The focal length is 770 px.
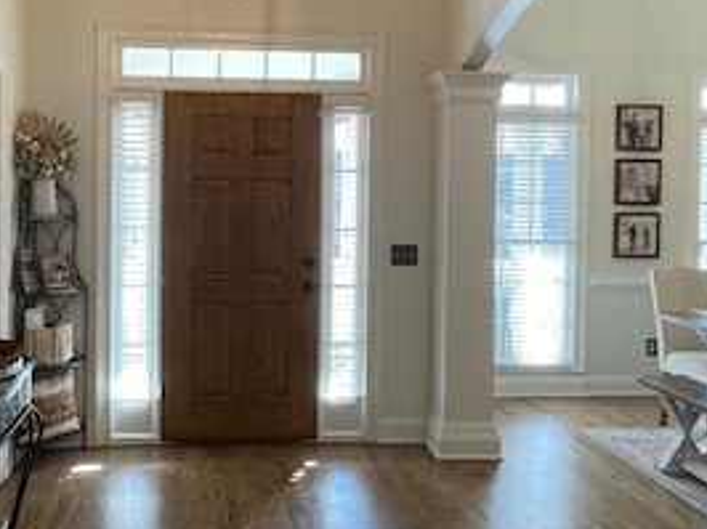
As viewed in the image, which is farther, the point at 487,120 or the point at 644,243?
the point at 644,243

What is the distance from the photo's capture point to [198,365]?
4703 millimetres

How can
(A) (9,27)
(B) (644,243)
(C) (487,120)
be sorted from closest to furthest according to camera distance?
1. (A) (9,27)
2. (C) (487,120)
3. (B) (644,243)

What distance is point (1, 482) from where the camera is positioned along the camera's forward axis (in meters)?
3.93

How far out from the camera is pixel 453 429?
474 cm

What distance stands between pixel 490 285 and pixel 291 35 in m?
1.92

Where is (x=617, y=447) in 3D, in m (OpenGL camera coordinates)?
(1.56, -1.09, -5.09)

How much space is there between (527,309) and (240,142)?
2.77m

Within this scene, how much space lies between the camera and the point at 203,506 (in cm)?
385

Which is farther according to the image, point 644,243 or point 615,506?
point 644,243

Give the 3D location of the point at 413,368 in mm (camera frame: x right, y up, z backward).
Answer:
(331, -626, -4965)

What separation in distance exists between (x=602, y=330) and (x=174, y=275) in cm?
343

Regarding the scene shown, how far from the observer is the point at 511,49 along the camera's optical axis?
599 centimetres

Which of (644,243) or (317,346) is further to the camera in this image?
(644,243)

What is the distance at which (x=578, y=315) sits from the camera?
6.25 metres

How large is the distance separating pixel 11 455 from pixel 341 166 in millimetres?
2526

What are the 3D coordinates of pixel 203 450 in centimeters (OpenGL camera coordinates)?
(-93, -110, -465)

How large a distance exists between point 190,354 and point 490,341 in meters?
1.81

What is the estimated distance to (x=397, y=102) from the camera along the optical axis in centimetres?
477

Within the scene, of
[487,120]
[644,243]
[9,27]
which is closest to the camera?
[9,27]

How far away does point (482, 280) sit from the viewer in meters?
4.71

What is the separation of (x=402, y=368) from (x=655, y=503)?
1.50 metres

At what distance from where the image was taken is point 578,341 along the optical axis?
247 inches
